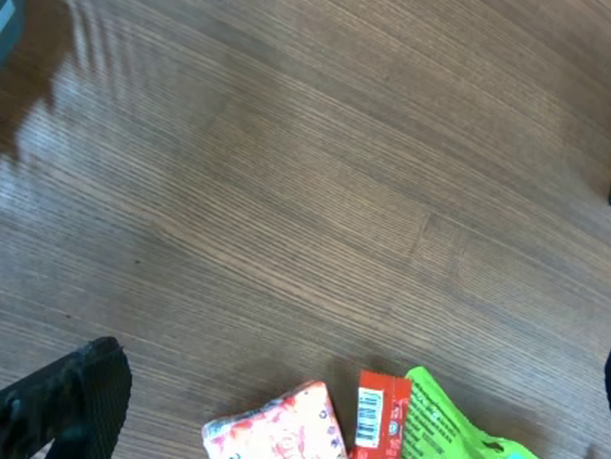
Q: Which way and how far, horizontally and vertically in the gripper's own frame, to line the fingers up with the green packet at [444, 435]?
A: It's 4.8 cm right and 21.0 cm down in the gripper's frame.
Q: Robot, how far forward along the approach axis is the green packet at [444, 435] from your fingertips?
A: 14.2 cm more.
